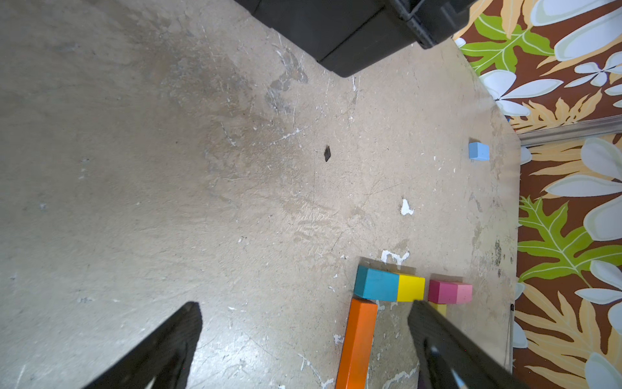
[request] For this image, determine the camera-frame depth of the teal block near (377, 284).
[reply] Estimated at 9.6 inches.
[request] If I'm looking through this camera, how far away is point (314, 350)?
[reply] The camera is 8.3 inches from point (314, 350).
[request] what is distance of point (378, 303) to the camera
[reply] 10.5 inches from the camera.
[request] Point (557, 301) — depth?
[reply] Point (557, 301) sits about 22.2 inches away.
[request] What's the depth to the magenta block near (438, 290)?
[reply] 12.6 inches from the camera.
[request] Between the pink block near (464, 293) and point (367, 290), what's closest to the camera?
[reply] Point (367, 290) is closer to the camera.
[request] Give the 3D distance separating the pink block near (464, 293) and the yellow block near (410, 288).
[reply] About 6.4 inches.
